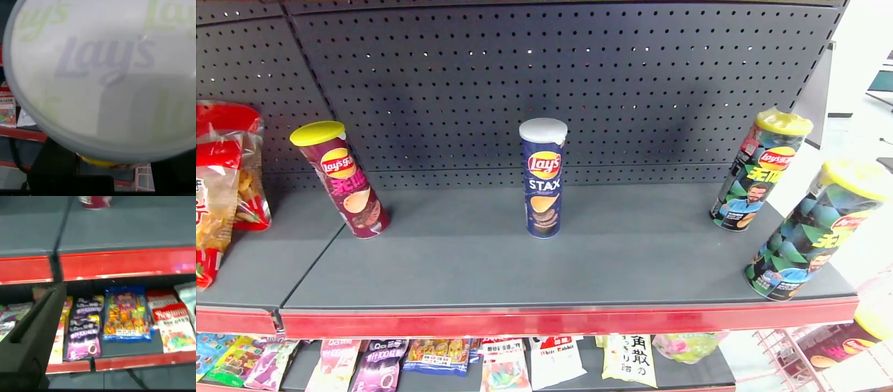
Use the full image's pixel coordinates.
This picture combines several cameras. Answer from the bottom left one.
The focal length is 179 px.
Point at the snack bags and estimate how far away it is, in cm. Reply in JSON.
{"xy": [126, 315], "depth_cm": 62.8}
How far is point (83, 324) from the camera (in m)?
0.627
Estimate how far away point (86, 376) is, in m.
0.890
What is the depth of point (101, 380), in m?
0.883
